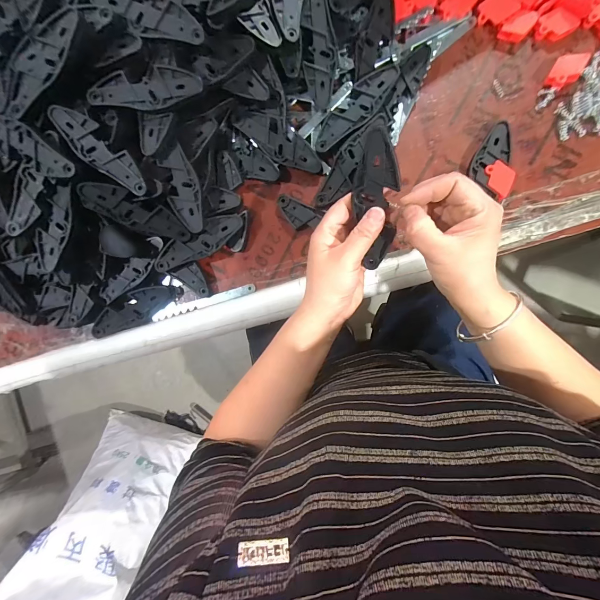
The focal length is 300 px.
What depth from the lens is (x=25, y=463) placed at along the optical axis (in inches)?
45.53

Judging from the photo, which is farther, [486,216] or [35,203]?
[35,203]

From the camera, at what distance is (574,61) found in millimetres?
342

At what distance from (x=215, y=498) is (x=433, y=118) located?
1.531ft

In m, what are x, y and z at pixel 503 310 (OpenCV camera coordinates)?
(0.180, 0.009, 0.267)

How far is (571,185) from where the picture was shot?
1.179 ft

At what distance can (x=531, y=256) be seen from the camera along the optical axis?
984 millimetres

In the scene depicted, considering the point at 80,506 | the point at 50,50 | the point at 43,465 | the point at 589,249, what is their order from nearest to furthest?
the point at 50,50 < the point at 80,506 < the point at 589,249 < the point at 43,465

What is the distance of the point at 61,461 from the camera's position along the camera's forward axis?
4.076ft

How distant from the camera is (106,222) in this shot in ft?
1.215

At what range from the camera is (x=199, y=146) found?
0.362 m

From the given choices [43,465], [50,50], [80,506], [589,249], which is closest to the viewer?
[50,50]

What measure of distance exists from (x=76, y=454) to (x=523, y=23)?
1742 mm

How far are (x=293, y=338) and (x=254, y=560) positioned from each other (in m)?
0.169

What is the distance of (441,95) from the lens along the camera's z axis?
376 mm

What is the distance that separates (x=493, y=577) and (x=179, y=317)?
387 mm

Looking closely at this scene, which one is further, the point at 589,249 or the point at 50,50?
the point at 589,249

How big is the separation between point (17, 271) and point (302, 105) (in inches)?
17.49

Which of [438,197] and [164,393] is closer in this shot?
[438,197]

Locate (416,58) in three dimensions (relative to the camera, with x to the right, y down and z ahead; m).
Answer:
(0.139, -0.288, 0.358)

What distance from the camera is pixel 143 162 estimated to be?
14.15 inches

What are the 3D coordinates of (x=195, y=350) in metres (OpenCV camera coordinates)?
(-0.400, 0.194, 1.149)

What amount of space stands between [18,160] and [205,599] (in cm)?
44.3
